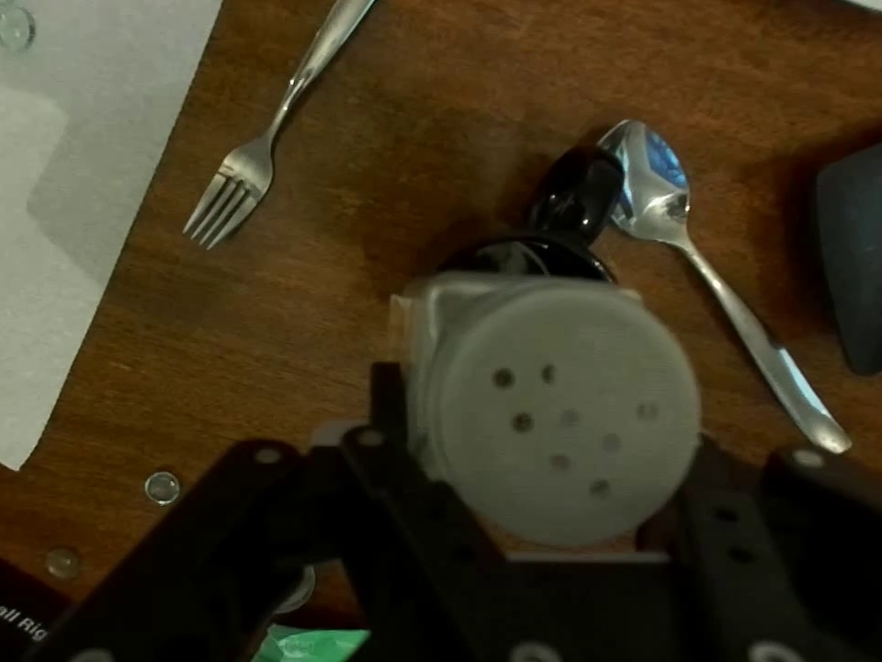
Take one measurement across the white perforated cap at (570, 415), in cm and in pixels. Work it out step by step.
Actual span: about 4.9 cm
Edges: (426, 415), (699, 415)
Apparent span = 699 - 426 = 273 px
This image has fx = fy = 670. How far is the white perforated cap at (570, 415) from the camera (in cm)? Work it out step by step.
Depth = focal length * actual span / apparent span = 670 * 4.9 / 273 = 12.0 cm
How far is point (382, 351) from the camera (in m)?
0.35
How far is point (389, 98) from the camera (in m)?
0.32
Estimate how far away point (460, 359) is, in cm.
12.4
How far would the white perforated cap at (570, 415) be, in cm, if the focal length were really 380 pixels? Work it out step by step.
Depth = focal length * actual span / apparent span = 380 * 4.9 / 273 = 6.8 cm
